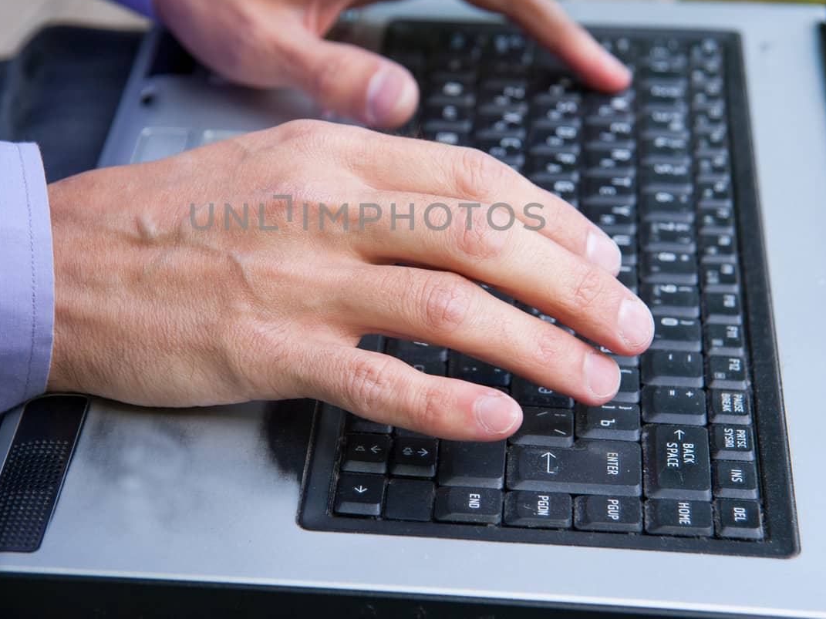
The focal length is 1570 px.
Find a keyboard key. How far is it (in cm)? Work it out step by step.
Pixel: (578, 469)
Endpoints: (507, 470), (640, 468)
Size in pixels = √((640 − 507)² + (470 − 468)²) = 133 px
Actual size ≈ 4.4 cm
Distance = focal length × actual size ÷ size in pixels = 1570 × 4.4 ÷ 133 = 51.9 cm
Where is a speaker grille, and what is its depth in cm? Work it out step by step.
Pixel: (32, 476)
Endpoints: (0, 550), (65, 396)
Size in pixels = √((65 − 0)² + (550 − 396)²) = 167 px
Actual size ≈ 5.5 cm
Distance = focal length × actual size ÷ size in pixels = 1570 × 5.5 ÷ 167 = 51.7 cm
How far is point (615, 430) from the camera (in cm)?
52.7
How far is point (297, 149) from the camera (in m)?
0.574
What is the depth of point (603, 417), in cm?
53.2
